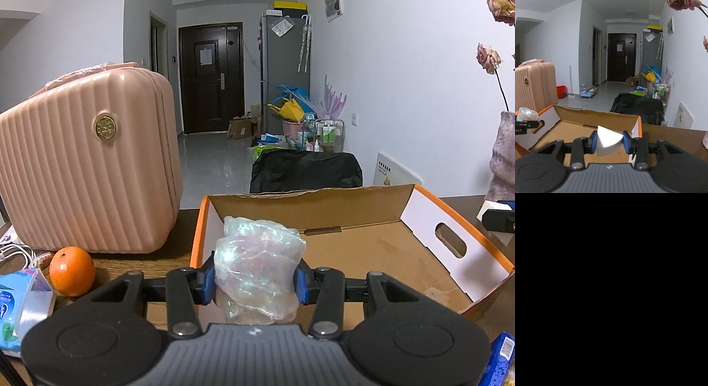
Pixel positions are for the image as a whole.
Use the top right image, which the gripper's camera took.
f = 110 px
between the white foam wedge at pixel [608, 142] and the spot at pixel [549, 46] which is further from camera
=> spot at pixel [549, 46]
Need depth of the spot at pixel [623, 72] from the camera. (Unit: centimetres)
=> 458.7
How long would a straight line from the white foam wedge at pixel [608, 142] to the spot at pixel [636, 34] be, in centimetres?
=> 469.1
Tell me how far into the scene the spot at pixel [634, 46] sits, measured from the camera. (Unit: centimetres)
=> 411.5
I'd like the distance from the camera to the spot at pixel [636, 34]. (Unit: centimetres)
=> 389.0
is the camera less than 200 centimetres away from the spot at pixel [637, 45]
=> No
